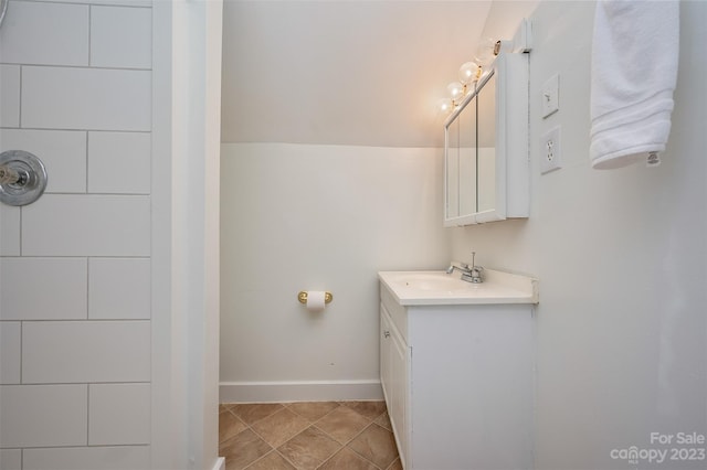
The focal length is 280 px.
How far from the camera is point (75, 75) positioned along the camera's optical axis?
826mm

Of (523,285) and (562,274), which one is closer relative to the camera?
(562,274)

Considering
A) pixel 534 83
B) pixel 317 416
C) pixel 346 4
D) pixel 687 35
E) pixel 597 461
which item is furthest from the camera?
pixel 317 416

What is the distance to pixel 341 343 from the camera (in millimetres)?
1812

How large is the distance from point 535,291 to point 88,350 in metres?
1.45

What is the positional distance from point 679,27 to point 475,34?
0.98 metres

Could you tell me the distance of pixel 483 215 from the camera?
47.4 inches

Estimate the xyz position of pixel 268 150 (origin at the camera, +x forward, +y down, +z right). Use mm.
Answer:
(1778, -534, -534)

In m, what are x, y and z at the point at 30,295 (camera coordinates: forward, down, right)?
(0.82, 0.17, -0.94)

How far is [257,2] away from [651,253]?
1722mm

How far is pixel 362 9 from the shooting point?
1328 millimetres

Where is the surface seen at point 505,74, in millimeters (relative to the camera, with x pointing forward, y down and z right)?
(1070, -612, 578)

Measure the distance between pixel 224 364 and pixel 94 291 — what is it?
45.2 inches

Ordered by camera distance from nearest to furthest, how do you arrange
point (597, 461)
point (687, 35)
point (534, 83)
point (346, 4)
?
point (687, 35) < point (597, 461) < point (534, 83) < point (346, 4)

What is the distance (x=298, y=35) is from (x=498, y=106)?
1.01 meters

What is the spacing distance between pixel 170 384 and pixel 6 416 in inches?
18.2

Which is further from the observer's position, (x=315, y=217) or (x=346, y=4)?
(x=315, y=217)

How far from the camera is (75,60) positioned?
2.71 feet

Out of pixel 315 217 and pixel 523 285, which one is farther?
pixel 315 217

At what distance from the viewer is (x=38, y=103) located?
2.66 ft

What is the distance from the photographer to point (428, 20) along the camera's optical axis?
1348mm

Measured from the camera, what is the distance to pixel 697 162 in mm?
568

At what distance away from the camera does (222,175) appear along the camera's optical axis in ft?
5.77
